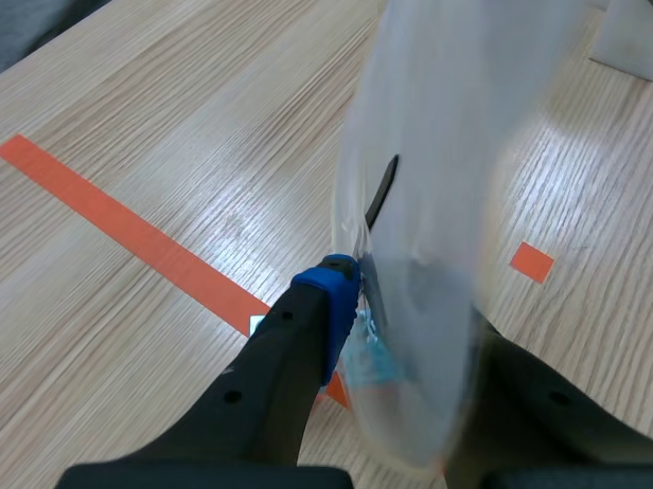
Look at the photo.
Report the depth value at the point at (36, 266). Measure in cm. 24.9 centimeters
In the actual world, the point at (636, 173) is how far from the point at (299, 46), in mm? 257 millimeters
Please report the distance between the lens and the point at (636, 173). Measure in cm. 26.4 centimeters
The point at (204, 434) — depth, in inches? 2.5 inches
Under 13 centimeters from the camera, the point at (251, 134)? no
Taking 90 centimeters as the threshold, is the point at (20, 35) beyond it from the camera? no
